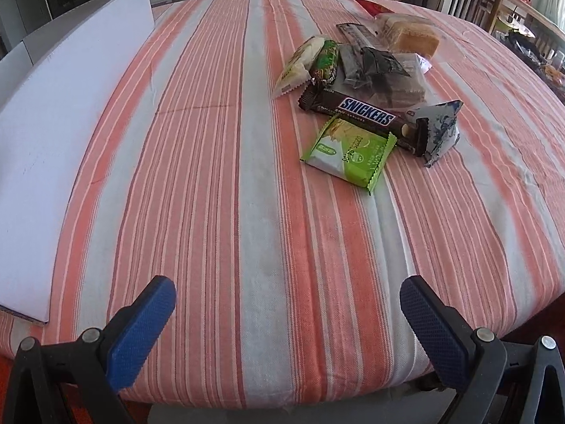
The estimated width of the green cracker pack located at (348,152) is 5.3cm.
